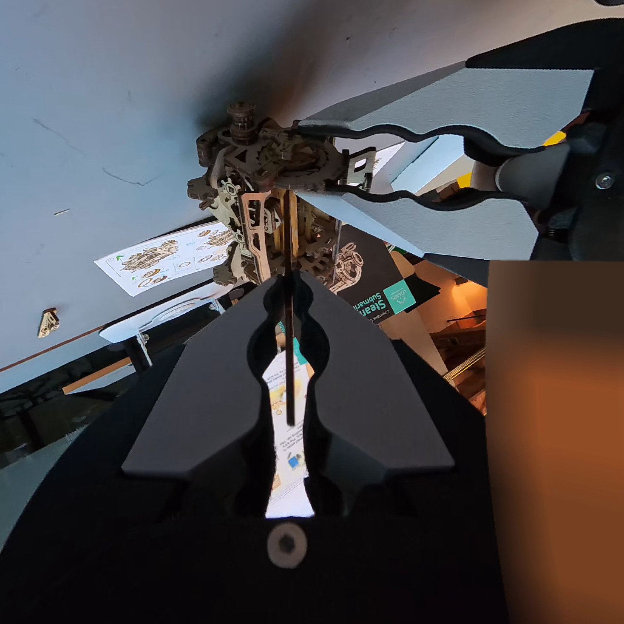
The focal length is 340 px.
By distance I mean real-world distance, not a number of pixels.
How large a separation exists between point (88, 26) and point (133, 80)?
0.02m

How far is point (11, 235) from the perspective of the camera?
166mm

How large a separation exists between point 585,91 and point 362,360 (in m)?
0.12

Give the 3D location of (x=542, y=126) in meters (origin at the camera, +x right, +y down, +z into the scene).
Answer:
(0.083, -0.068, 0.128)

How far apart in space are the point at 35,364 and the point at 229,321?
1.653 ft

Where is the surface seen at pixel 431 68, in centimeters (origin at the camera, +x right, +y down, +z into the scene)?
(7.8, -16.1, 22.8)

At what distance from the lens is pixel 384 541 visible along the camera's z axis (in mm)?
52

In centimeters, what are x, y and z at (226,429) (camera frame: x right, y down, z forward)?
(-1.8, 2.4, 7.1)

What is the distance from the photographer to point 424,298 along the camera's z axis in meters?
2.27

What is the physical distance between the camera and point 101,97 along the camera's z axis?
0.12m

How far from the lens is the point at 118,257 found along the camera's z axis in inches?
10.22

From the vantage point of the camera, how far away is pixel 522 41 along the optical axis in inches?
4.73

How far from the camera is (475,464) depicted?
6.7 centimetres

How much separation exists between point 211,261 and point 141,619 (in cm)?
35.3

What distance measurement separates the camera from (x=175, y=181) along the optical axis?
0.20 metres

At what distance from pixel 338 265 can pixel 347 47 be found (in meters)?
0.34

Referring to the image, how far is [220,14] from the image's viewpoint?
0.11 m
